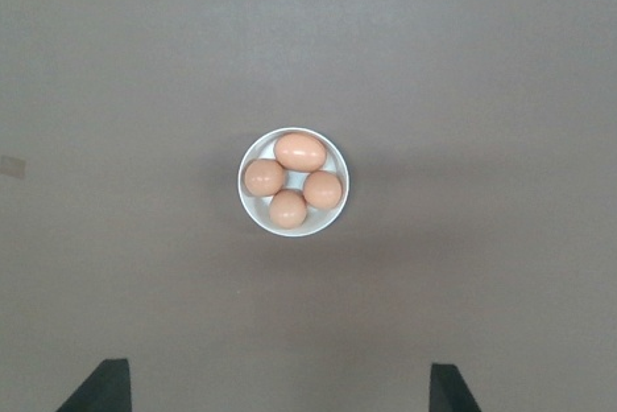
gripper axis vs the egg at pixel 298,152: inside 4 centimetres?
=> No
Am I to the right of the white bowl at pixel 317,219, meaning I should slide left?
=> No
In the approach direction, what's the distance between the fingertips and the egg at pixel 298,152, in centimetres? A rough figure will do. Number only.
=> 39
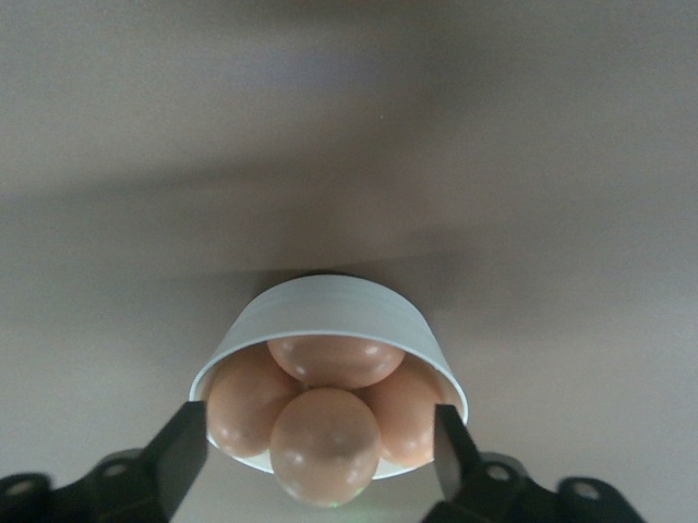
gripper axis vs the egg at pixel 323,360: inside 4 centimetres?
=> Yes
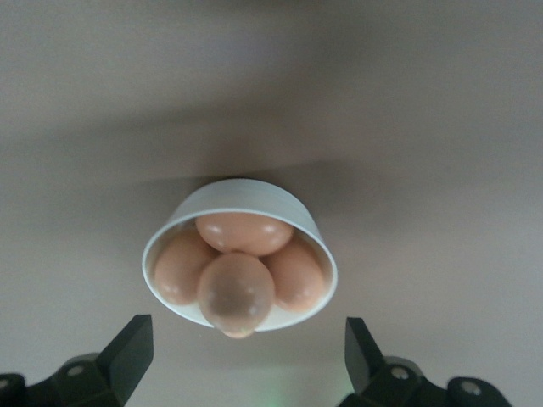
gripper axis vs the white bowl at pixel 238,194: inside 4 centimetres?
=> No
